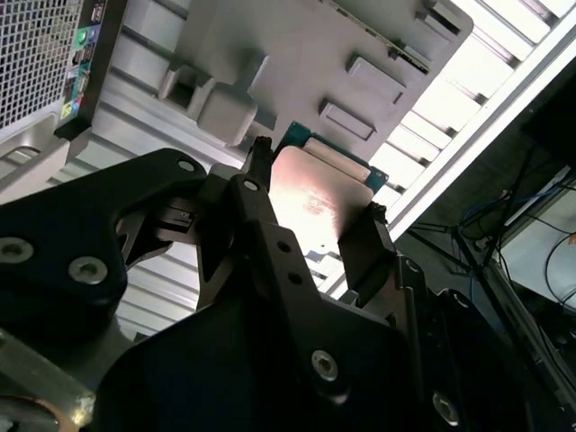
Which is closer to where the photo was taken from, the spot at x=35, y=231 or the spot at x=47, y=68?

spot at x=35, y=231

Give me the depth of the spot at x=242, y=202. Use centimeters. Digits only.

9.7

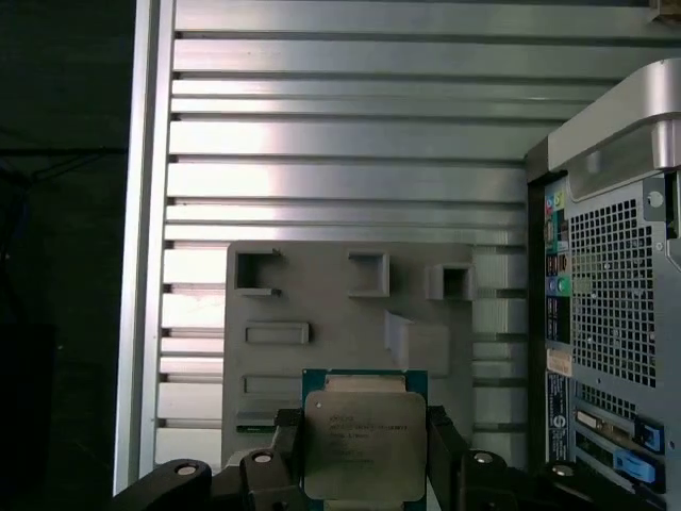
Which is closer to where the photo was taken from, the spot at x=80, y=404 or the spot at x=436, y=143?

spot at x=436, y=143

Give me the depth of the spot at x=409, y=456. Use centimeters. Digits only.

14.7

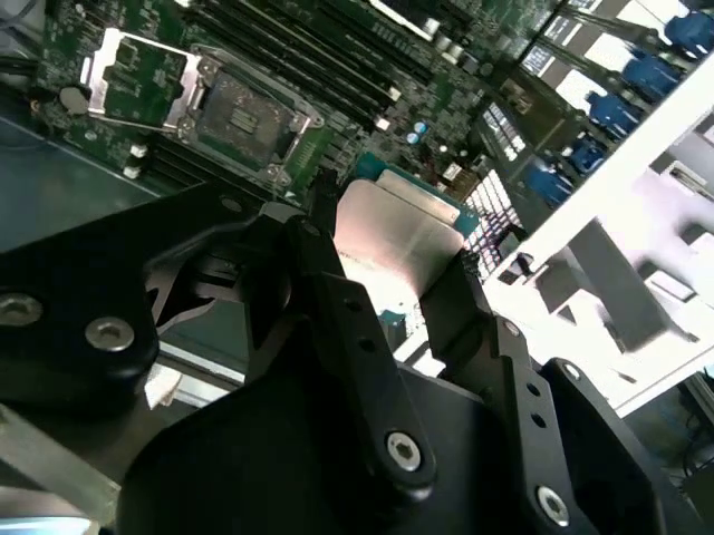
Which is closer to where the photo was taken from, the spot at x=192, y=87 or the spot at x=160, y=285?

spot at x=160, y=285

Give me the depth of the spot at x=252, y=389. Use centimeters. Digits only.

7.1

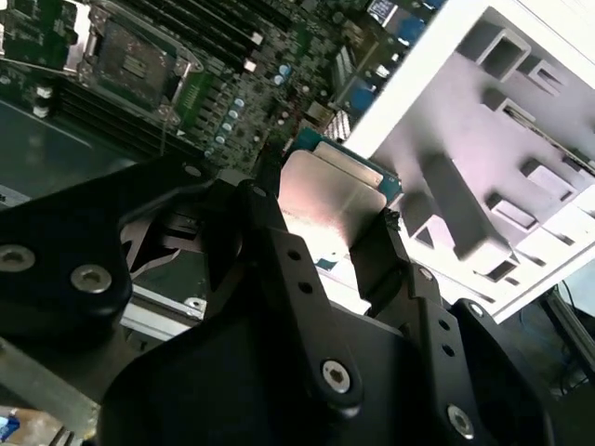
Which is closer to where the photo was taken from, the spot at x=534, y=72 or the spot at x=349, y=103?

spot at x=349, y=103

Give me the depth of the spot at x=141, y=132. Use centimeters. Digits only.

35.1

